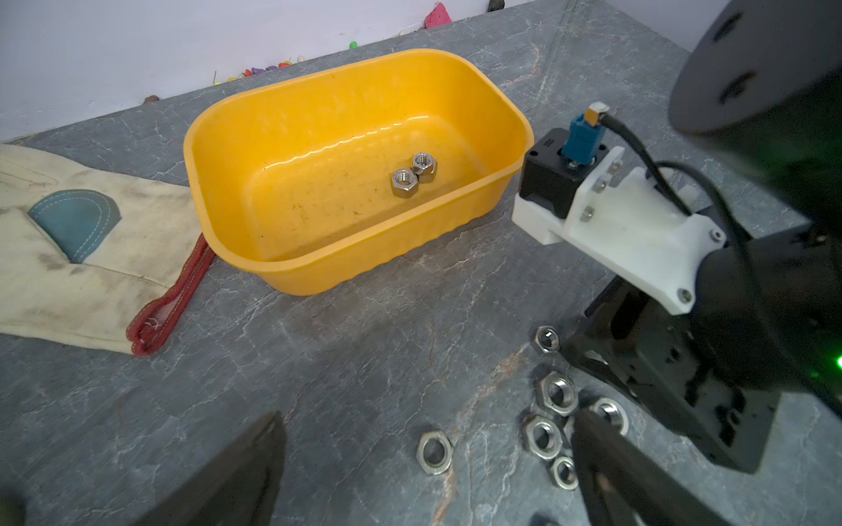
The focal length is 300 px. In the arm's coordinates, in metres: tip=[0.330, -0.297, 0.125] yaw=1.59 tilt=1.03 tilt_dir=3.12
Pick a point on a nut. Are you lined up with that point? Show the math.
Nut: pixel (434, 464)
Going straight down, the gripper lands at: (413, 440)
Gap right in the image ≈ 0.013 m
Gap up in the image ≈ -0.012 m
Image right, in the arm's axes = (cos(yaw), sin(yaw)) = (cos(1.59), sin(1.59)) = (-0.019, 1.000)
Image up, in the arm's axes = (-sin(yaw), cos(yaw)) = (-1.000, -0.019)
Move = gap right · image right + gap up · image up = 0.013 · (-0.019, 1.000) + (-0.012) · (-1.000, -0.019) = (0.012, 0.013) m
Target = tip + move = (0.330, -0.297) + (0.012, 0.013) = (0.342, -0.284) m
Distance to move = √(0.012² + 0.013²) = 0.018 m
Lined up (within 0.02 m)? 0.018 < 0.02, so yes
